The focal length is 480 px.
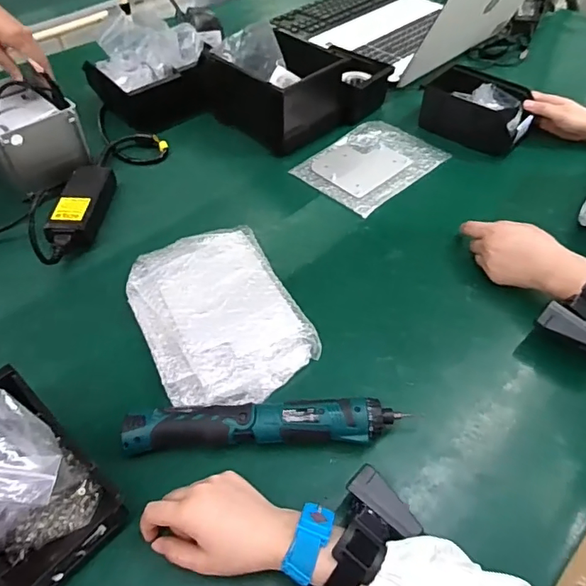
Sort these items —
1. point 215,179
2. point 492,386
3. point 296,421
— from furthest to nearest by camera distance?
point 215,179, point 492,386, point 296,421

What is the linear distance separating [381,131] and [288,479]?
0.609 m

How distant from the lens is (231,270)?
1.977 feet

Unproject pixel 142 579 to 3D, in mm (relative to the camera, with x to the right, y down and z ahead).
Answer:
(-127, 242, 410)

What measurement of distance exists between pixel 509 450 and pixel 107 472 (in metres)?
0.387

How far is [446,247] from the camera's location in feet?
2.194

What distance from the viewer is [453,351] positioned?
56.3cm

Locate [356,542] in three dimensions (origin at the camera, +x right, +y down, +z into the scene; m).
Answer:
(0.049, 0.191, 0.371)

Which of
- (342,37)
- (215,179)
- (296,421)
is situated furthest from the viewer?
(342,37)

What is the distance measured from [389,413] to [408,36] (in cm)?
90.2

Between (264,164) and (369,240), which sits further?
(264,164)

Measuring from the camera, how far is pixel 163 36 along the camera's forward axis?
81.3 cm

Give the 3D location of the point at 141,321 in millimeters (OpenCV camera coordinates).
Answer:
(-174, 32, 558)

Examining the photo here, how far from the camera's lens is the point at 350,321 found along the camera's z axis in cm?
58.6

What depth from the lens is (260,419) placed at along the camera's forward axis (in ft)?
1.519

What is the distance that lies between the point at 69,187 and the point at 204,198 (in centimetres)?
19.1

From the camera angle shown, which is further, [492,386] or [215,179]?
[215,179]

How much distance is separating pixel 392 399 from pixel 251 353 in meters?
0.162

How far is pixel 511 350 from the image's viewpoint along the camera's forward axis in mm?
552

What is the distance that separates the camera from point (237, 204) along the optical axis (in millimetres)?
740

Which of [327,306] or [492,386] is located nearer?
[492,386]

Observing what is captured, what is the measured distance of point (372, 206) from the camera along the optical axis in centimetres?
70.9

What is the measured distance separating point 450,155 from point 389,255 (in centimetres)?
24.6
